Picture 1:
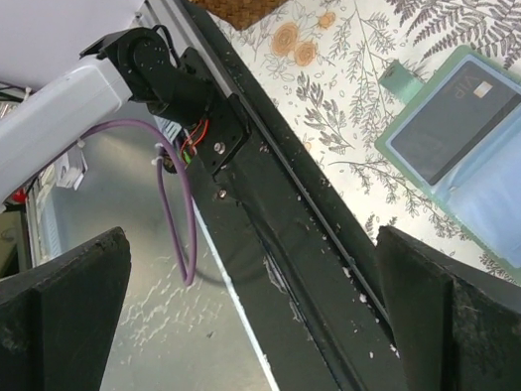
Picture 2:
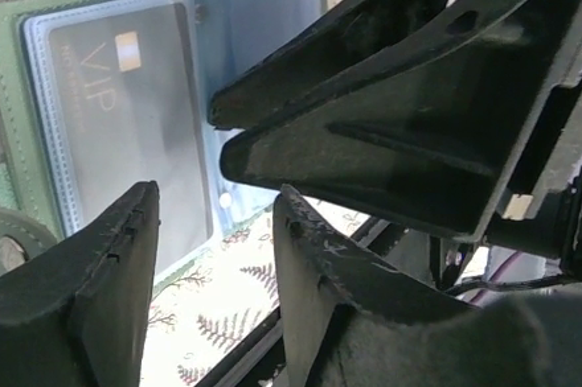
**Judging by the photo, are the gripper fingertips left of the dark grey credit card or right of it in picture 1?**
left

